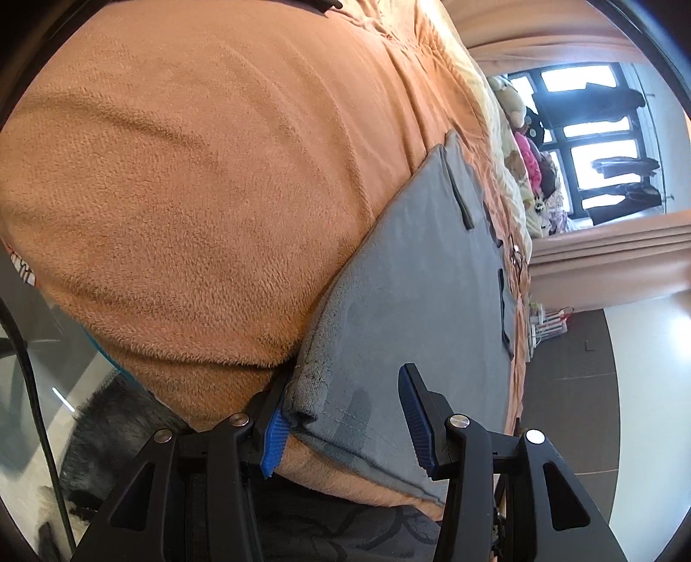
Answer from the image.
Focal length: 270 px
Q: How far is the spot at pixel 136,330 from where the picture was taken, in cm? A rough figure will do. Return JSON.
A: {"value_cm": 7}
Q: Is the grey fleece garment @ 415,276 less than 29 cm from the camera? Return JSON.
A: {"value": true}
Q: Order the spot at pixel 468,440 and the orange blanket @ 207,172 by distance to the camera: which is closest? Return JSON.
A: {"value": "spot at pixel 468,440"}
Q: How far is it from the grey fleece garment @ 415,276 over to the spot at pixel 198,391, in cm? A rough figure will do. Return JSON.
A: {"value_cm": 17}
